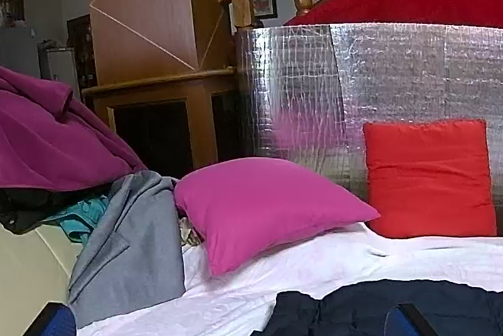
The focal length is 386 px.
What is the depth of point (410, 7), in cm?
97.3
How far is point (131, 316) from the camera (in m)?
0.734
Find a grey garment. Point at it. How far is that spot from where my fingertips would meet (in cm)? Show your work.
Where the fingertips would meet: pixel (226, 298), depth ~ 13.1 cm
Grey garment: pixel (130, 250), depth ~ 82.3 cm
Forward = object depth - fingertip depth = 82.3 - 13.1 = 69.2 cm
Right of the fingertips ~ -21.2 cm
Down from the fingertips ~ 8.2 cm
Total distance = sqrt(forward**2 + right**2 + down**2) = sqrt(69.2**2 + (-21.2)**2 + 8.2**2) = 72.8 cm
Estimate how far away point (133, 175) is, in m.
0.913
